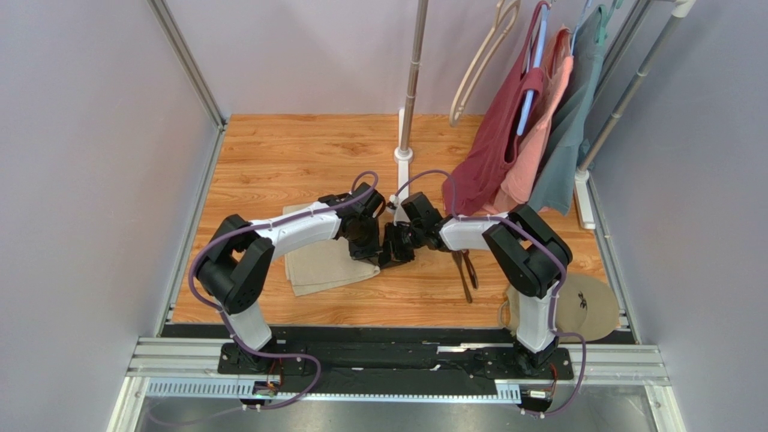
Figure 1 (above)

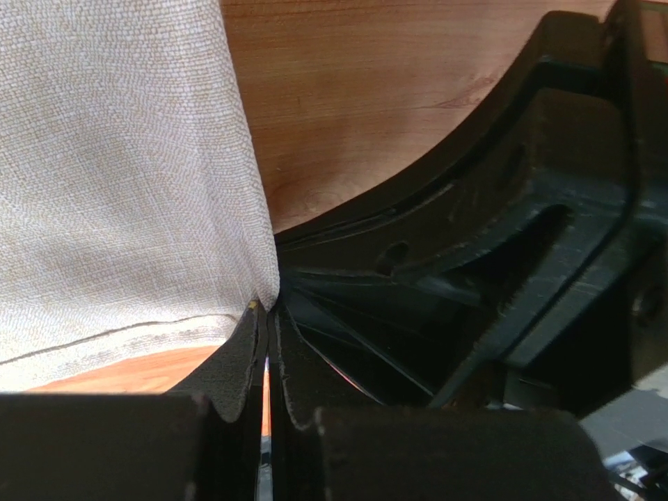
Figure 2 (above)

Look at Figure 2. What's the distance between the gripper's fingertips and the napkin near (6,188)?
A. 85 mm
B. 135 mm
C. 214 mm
A. 85 mm
